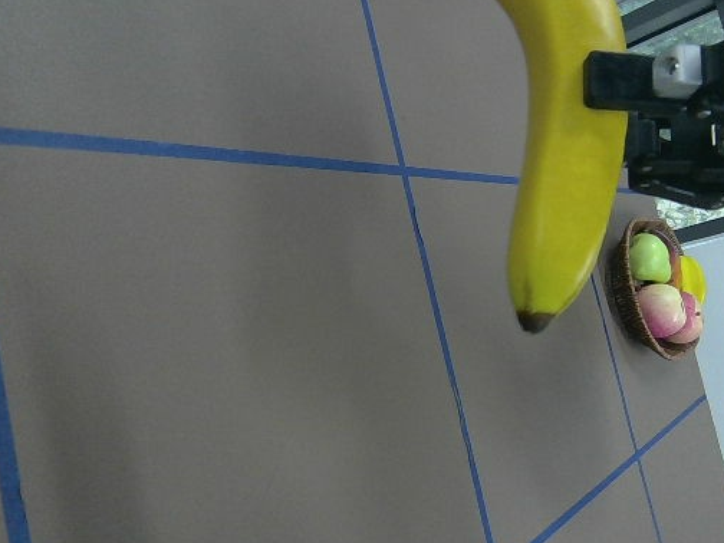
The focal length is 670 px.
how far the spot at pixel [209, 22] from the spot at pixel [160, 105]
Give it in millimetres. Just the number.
94
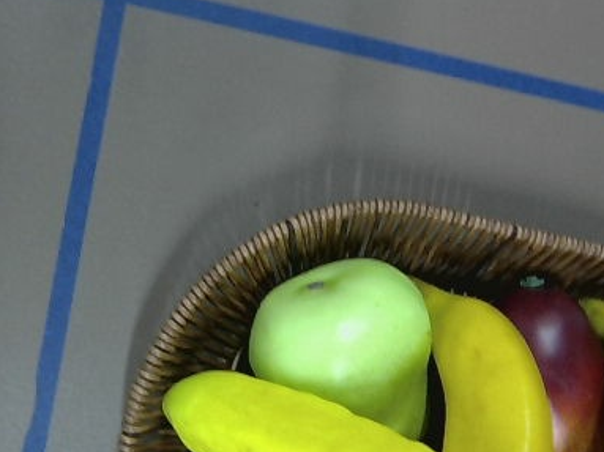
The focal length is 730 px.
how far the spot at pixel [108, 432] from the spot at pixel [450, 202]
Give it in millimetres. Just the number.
199
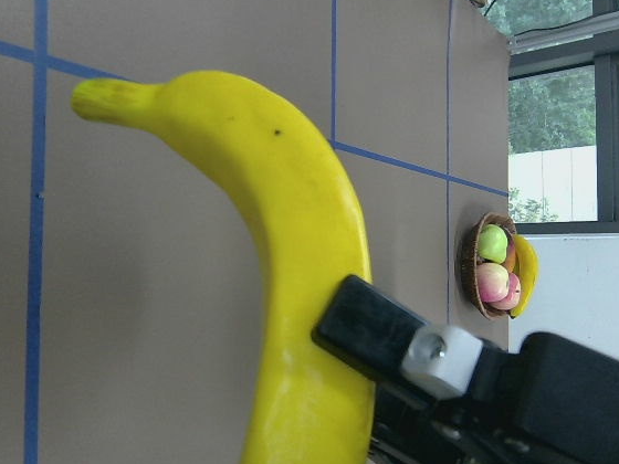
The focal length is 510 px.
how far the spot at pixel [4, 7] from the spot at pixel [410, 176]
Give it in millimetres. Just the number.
653
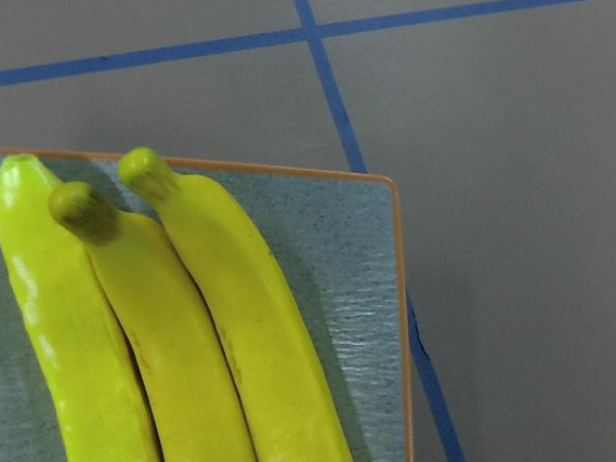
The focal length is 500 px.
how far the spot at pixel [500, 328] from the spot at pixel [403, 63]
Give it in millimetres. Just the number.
191
